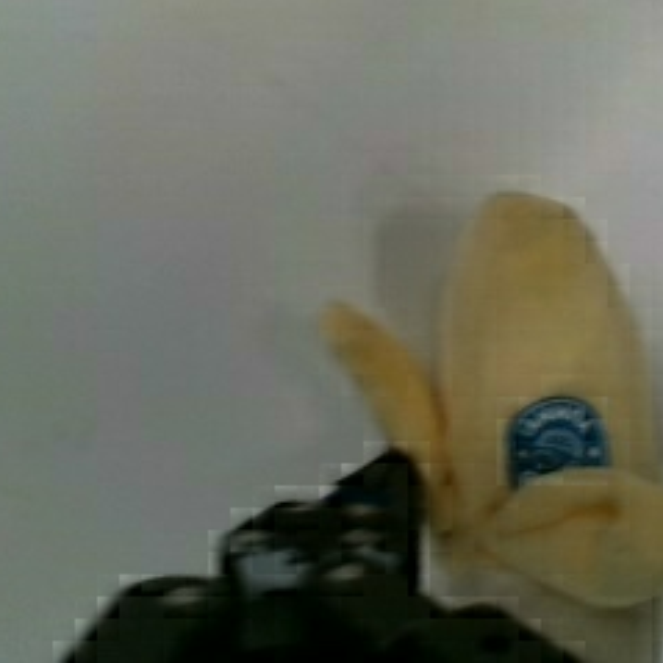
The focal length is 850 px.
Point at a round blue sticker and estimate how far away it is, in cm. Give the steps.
Location: (556, 436)
Edges: (508, 448), (599, 426)
Apparent size = √((599 - 508)² + (448 - 426)²) = 94 px
Actual size ≈ 1.7 cm
Distance = focal length · actual size / apparent size = 850 · 1.7 / 94 = 15.4 cm
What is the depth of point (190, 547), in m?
0.168
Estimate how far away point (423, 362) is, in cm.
17.2
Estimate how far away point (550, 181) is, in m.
0.169
